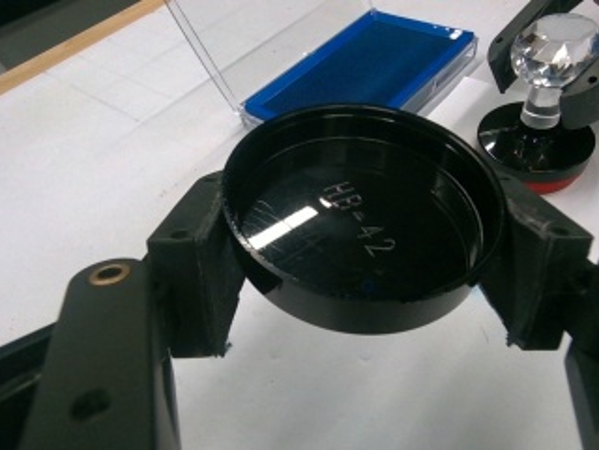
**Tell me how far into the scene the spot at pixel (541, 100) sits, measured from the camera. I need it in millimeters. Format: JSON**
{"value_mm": 168}

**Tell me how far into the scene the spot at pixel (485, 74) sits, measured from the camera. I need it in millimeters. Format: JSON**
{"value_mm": 250}

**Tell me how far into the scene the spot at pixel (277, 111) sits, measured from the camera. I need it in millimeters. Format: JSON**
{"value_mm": 245}

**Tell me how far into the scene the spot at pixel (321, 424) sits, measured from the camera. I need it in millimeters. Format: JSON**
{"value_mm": 145}

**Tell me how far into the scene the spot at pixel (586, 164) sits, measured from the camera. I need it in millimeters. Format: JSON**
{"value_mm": 177}

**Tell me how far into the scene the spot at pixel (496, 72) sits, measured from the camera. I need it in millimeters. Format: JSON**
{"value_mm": 177}

